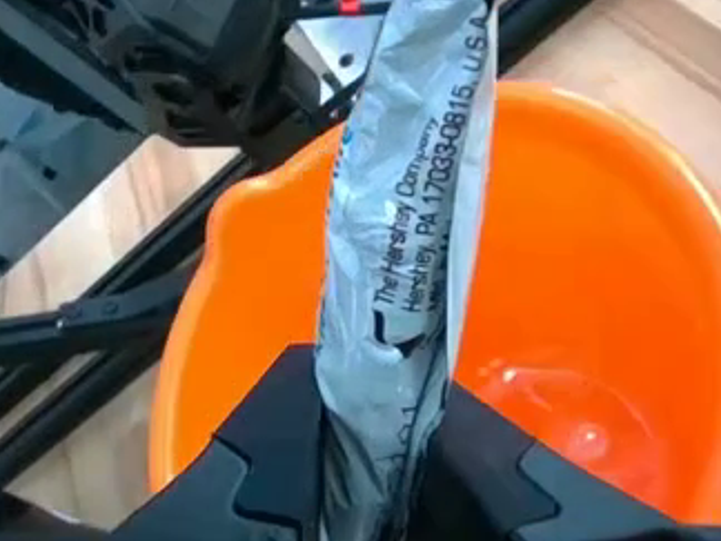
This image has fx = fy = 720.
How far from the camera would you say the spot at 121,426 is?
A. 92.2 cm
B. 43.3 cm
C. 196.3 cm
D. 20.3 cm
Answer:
B
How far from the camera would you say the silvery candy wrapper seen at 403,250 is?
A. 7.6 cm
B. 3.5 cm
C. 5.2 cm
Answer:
A
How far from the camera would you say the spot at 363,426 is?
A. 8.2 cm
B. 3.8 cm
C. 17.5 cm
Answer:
A
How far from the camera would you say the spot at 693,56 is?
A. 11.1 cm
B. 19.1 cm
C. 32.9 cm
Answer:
C
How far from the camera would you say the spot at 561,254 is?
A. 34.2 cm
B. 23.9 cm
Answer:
B
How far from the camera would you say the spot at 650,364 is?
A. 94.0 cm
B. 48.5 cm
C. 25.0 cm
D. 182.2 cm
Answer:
C
